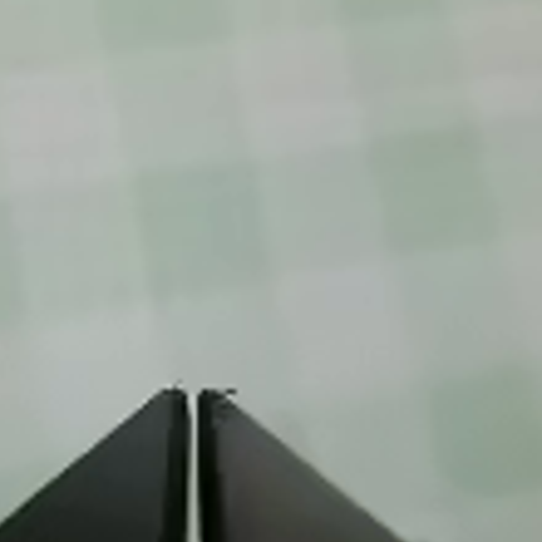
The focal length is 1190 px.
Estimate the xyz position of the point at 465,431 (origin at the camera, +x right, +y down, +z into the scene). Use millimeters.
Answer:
(61, 50, 378)

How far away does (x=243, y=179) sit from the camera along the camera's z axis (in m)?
0.374

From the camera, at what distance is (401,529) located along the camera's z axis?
367 millimetres

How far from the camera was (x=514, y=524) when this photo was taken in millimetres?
377

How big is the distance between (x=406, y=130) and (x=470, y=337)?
7.0 centimetres

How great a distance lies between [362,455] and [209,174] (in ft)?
0.326

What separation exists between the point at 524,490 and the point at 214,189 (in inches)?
5.37

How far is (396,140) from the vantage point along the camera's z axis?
38.8cm

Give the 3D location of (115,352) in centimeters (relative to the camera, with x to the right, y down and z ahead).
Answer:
(-4.7, 2.5, 35.5)

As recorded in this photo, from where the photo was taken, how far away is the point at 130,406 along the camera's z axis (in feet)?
1.159

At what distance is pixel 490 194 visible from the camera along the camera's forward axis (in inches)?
15.48

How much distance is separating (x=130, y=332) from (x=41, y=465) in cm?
4.7

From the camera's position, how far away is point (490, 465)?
378 millimetres

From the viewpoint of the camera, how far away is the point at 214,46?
379 millimetres

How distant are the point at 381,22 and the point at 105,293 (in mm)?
130

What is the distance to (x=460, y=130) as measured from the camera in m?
0.394

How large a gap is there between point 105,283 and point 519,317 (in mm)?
134

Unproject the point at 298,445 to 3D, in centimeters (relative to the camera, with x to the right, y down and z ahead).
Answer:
(0.8, 5.3, 36.4)
